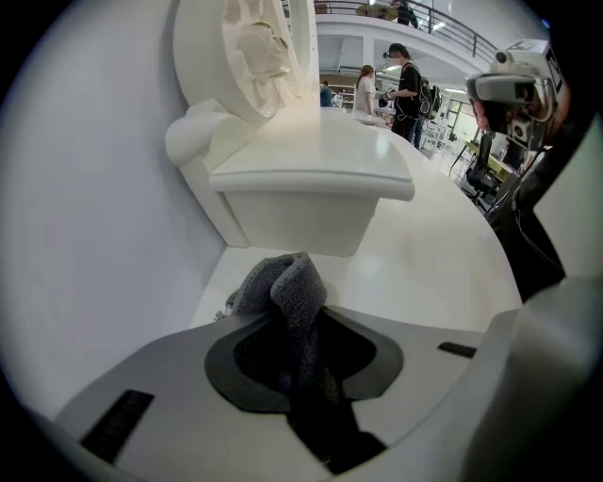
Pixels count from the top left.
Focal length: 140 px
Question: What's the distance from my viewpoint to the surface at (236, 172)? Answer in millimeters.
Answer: approximately 86 millimeters

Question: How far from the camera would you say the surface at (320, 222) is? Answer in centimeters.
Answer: approximately 11.0 centimeters

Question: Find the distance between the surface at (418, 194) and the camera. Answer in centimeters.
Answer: approximately 22.5 centimeters

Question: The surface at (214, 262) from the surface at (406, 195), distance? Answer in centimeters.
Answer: approximately 18.2 centimeters

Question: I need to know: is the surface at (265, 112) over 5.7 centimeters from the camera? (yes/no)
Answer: yes

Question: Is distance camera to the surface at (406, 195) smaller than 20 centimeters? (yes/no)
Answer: yes

